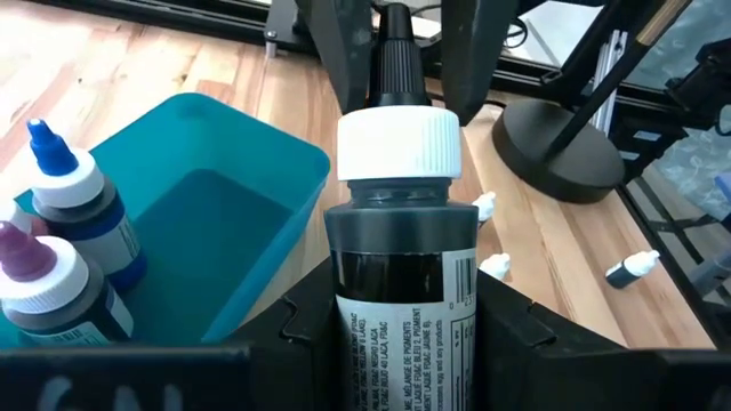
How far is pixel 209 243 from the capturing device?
26.7 cm

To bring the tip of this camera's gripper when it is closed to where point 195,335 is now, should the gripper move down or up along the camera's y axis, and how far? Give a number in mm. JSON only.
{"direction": "down", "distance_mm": 59}

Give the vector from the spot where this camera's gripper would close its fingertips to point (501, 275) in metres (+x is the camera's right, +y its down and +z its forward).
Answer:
(0.088, 0.030, 0.161)

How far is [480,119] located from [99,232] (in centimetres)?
41.4

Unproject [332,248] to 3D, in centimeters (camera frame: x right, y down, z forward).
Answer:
(-0.7, 0.8, 7.7)

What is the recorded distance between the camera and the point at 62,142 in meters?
0.158

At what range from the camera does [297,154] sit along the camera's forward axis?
0.874 feet

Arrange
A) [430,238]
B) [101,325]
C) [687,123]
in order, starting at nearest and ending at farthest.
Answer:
[430,238], [101,325], [687,123]

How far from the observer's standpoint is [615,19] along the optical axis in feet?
1.501

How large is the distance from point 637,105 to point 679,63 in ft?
5.979

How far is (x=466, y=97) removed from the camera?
3.24 inches

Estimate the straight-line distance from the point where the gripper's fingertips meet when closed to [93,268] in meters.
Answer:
0.138

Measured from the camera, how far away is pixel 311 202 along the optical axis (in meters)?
0.250

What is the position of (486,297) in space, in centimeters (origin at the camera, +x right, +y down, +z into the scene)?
(2.5, 1.9, 7.9)

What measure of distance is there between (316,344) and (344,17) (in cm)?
6.5

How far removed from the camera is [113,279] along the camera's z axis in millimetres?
210

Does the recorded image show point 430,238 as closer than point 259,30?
Yes

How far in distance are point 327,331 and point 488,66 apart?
0.219ft

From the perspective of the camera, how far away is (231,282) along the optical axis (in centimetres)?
25.3

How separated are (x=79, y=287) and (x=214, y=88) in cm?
28.3

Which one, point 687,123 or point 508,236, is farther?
point 687,123

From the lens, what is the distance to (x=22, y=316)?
0.139 meters

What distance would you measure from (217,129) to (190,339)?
153 millimetres

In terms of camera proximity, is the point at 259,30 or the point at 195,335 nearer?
the point at 195,335

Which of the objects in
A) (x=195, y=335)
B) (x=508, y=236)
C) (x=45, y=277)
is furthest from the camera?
(x=508, y=236)

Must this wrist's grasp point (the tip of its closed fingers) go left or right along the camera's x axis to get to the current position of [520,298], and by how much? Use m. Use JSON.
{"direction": "right", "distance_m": 0.022}

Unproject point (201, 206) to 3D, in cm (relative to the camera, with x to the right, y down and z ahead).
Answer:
(-12.8, -0.2, 28.5)
